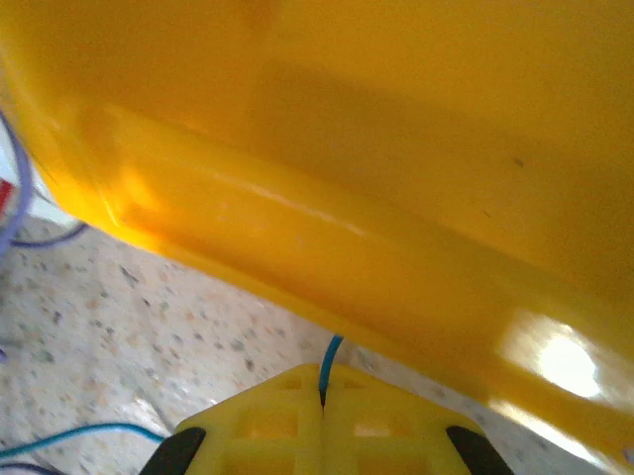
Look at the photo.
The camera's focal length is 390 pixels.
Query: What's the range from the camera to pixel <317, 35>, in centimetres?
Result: 9.9 cm.
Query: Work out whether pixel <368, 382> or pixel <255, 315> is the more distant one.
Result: Pixel <255, 315>.
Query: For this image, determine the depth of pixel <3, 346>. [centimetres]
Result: 11.4 cm.
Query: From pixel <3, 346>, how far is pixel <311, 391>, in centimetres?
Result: 10.0 cm.
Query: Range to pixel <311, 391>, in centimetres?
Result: 7.7 cm.
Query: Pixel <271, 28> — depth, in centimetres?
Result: 10.0 cm.
